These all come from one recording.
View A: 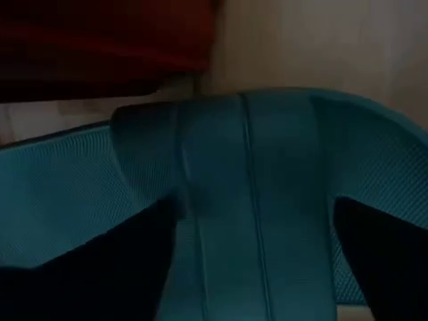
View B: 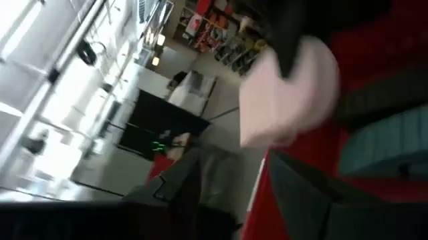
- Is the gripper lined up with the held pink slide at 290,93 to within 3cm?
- no
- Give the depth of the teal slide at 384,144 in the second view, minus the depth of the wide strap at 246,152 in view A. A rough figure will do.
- 27cm
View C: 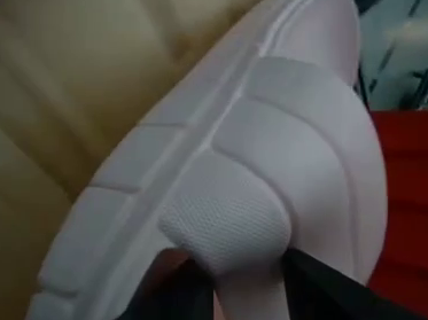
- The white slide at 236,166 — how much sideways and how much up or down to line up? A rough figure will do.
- left 0cm and up 3cm
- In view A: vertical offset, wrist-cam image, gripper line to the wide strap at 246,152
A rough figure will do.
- up 2cm
